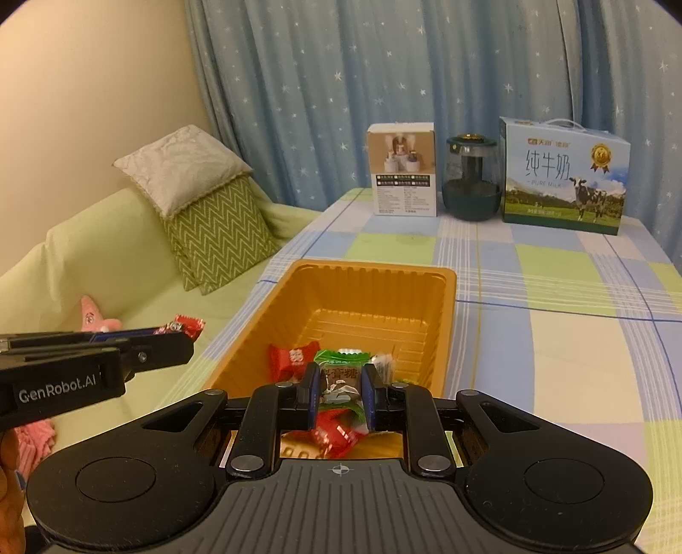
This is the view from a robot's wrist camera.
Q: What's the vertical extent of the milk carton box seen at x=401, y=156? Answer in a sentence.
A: It's 18.1 centimeters tall.
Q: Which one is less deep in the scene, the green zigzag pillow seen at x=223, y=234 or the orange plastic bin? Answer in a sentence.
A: That would be the orange plastic bin.
